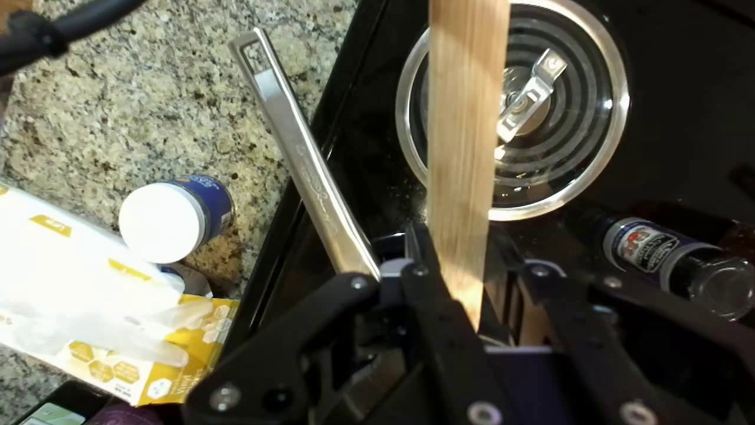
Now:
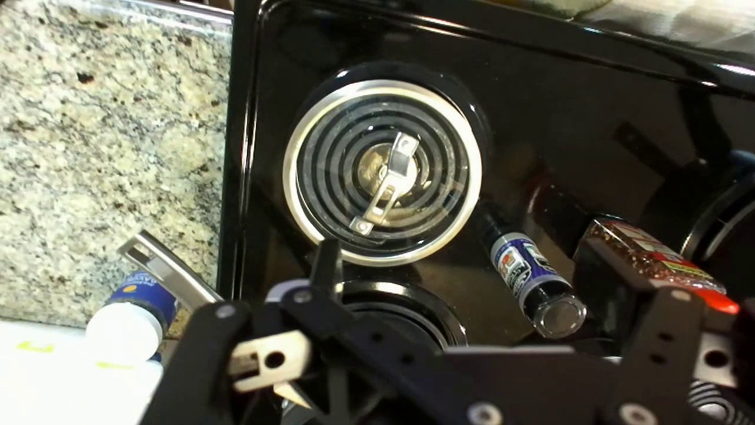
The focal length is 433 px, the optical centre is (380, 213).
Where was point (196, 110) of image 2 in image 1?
[315, 11]
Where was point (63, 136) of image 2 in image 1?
[172, 6]
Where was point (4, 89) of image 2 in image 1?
out of view
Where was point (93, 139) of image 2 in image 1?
[201, 16]
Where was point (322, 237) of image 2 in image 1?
[420, 163]
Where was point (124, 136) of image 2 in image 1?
[233, 22]
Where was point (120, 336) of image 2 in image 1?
[157, 223]
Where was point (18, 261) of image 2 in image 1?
[69, 132]
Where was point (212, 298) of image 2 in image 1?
[312, 141]
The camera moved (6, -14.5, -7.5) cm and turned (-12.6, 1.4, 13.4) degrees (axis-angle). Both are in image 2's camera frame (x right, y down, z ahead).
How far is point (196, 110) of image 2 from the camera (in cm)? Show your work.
Match in image 1: (315, 11)
Lens distortion: small
Without the rotation = (315, 11) rotated by (12.6, -1.4, -13.4) degrees = (231, -95)
Shift in y = -95 - 110 = -205 px
Pixels from centre = -95 - 213 = -308 px
Depth = (focal length * move down - pixels from centre * move ahead) / shift = (433 * (-14.5) - (-308) * (-7.5)) / (-205) = (-6278.5 - 2310) / (-205) = -8588.5 / (-205) = 41.9 cm
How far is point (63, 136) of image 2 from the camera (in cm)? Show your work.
Match in image 1: (172, 6)
Lens distortion: small
Without the rotation = (172, 6) rotated by (12.6, -1.4, -13.4) degrees = (69, -63)
Shift in y = -63 - 136 = -199 px
Pixels from centre = -63 - 213 = -276 px
Depth = (focal length * move down - pixels from centre * move ahead) / shift = (433 * (-14.5) - (-276) * (-7.5)) / (-199) = (-6278.5 - 2070) / (-199) = -8348.5 / (-199) = 42.0 cm
